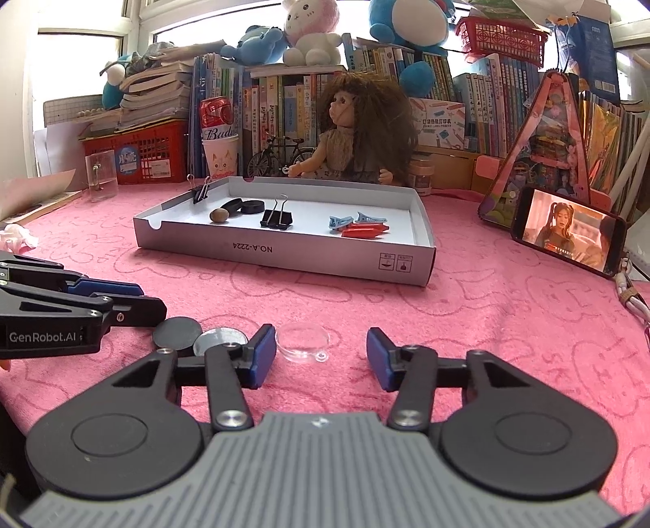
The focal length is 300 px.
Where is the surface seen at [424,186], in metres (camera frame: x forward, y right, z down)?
(0.528, 0.192, -0.134)

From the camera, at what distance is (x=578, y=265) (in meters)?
0.284

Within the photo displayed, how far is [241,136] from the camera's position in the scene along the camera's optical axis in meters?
0.635

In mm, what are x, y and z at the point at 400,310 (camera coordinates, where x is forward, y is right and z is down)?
(216, 58, 37)

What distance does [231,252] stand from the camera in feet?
0.880

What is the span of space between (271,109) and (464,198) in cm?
44.9

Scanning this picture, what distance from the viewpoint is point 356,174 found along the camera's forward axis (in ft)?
1.635

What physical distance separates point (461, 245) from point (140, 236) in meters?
0.364

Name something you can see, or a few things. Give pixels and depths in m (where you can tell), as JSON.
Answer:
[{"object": "phone", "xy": [569, 229], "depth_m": 0.294}, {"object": "black disc", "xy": [176, 332], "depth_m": 0.172}, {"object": "clear plastic dome", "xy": [302, 340]}, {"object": "mirror disc", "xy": [219, 339]}, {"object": "clear cup", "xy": [101, 174]}]

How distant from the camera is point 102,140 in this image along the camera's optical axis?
0.631m

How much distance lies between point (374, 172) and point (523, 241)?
0.257m

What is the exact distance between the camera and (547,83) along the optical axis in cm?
26.9

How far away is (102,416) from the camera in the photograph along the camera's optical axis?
1.84 inches

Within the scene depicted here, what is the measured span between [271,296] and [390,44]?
613mm

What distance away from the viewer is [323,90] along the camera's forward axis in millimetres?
577

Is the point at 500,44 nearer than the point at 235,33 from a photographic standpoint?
Yes

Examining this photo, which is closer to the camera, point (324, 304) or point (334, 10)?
point (324, 304)

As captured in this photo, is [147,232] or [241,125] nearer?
[147,232]
